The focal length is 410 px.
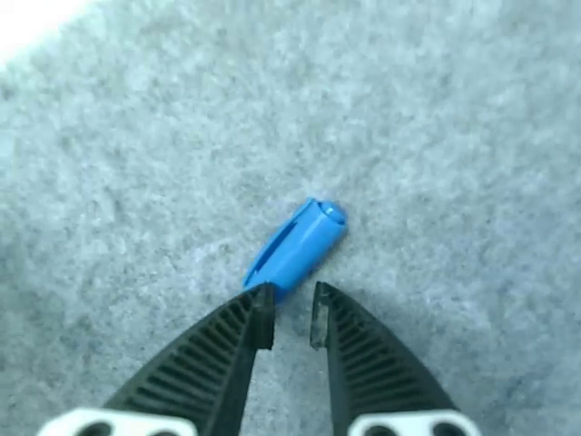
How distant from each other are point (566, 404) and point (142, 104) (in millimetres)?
163

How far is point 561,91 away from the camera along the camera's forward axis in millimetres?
104

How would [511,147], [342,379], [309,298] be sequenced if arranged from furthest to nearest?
[309,298], [511,147], [342,379]

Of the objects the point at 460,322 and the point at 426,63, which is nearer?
the point at 426,63

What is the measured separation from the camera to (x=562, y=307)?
123 mm

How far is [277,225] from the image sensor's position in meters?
0.126

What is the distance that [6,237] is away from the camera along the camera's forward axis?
0.138 m

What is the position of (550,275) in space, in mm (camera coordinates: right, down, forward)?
(73, 17, 120)

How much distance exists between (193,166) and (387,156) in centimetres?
5.7

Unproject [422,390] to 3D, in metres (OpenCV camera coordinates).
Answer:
(0.025, 0.035, 0.084)

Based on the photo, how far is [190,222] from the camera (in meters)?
0.129

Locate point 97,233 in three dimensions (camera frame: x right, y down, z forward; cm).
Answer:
(-6.6, 0.5, 13.4)

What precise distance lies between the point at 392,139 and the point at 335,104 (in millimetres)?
19

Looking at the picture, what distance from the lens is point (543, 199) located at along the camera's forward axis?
0.372 ft

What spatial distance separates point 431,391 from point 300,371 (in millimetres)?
66

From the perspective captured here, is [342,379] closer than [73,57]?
Yes

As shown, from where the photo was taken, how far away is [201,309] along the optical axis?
0.138m

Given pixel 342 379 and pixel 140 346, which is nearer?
pixel 342 379

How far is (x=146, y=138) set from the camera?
0.122m

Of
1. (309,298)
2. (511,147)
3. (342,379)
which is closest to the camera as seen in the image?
(342,379)

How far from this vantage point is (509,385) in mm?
134

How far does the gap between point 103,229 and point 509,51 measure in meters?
0.128

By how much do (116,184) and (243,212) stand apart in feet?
0.133
